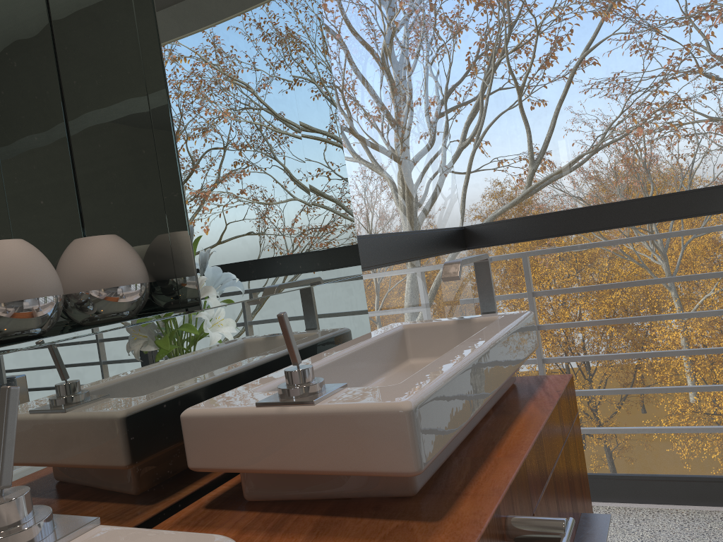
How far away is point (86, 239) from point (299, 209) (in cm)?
47

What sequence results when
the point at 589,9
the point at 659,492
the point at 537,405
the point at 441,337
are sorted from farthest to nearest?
the point at 589,9 → the point at 659,492 → the point at 441,337 → the point at 537,405

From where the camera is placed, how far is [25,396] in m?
0.73

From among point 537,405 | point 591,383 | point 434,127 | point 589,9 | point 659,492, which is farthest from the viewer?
point 591,383

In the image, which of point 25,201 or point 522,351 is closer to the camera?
point 25,201

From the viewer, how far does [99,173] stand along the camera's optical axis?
3.50 feet

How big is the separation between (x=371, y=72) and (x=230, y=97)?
115 inches

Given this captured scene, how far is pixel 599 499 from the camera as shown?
2.30 meters

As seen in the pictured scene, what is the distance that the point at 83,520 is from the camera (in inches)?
18.9

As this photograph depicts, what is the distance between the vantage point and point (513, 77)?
45.2 feet

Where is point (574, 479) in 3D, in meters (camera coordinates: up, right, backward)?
(-0.42, 0.41, -1.22)

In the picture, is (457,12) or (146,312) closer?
(146,312)

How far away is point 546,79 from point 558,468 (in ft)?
13.0

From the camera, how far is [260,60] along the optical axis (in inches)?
48.6

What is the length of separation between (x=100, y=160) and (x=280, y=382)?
487 mm

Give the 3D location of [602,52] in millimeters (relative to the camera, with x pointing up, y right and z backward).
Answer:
(1427, 1621, -4208)

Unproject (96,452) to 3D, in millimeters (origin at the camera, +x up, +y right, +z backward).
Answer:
(-242, -342, -807)

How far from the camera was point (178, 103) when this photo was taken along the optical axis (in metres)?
1.00

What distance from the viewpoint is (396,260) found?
1812mm

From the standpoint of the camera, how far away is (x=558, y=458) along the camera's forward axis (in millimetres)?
1113

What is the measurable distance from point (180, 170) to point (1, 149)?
0.28 meters

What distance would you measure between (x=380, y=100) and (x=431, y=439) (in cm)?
1130

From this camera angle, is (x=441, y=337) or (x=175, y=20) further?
(x=441, y=337)
